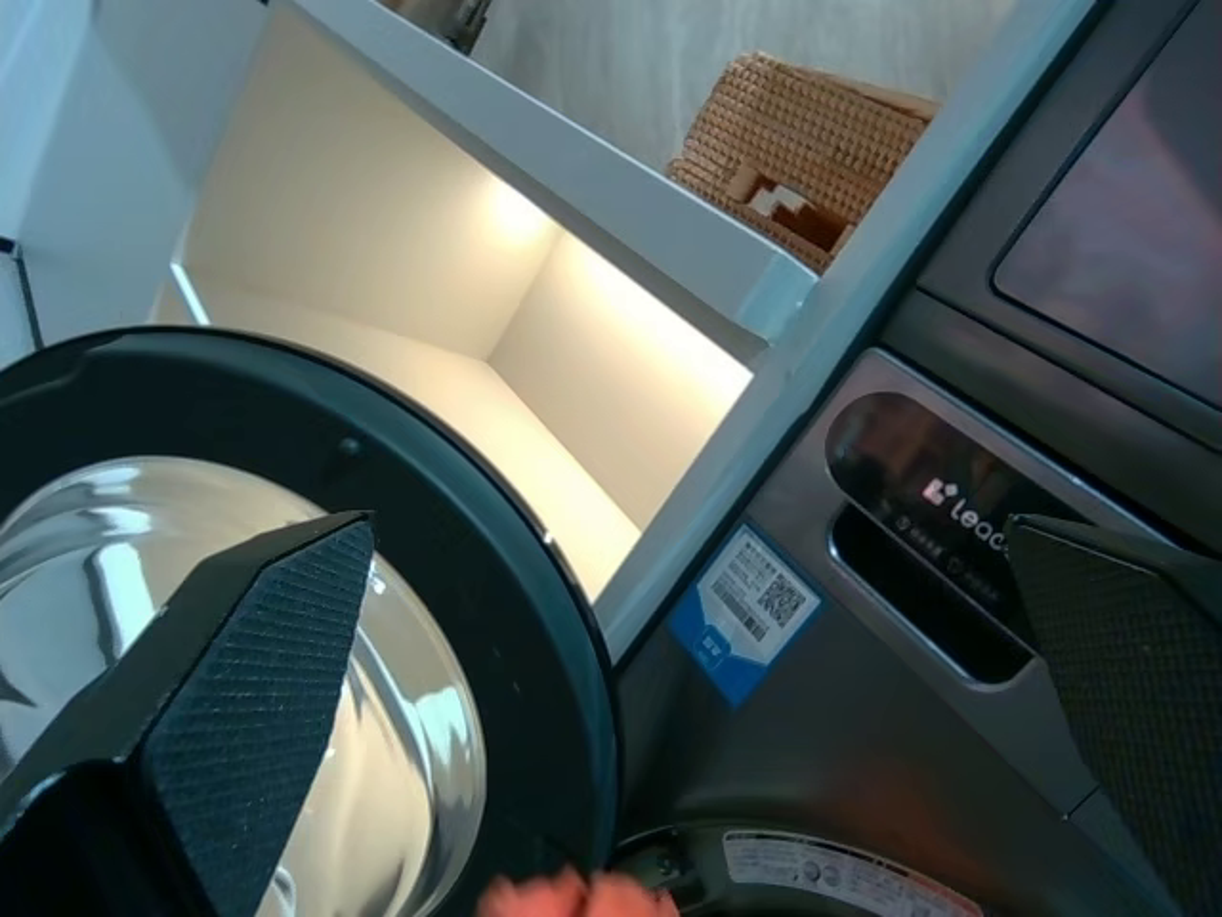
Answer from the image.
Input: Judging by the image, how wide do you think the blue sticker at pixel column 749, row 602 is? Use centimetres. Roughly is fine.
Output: It's about 6 cm across.
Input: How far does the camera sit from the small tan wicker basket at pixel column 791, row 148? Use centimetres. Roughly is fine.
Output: Somewhere near 58 cm.
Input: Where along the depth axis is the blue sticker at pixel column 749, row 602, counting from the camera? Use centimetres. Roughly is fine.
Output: Maybe 38 cm.
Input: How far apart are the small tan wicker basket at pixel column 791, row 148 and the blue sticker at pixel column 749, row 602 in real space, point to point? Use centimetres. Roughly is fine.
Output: Roughly 38 cm.
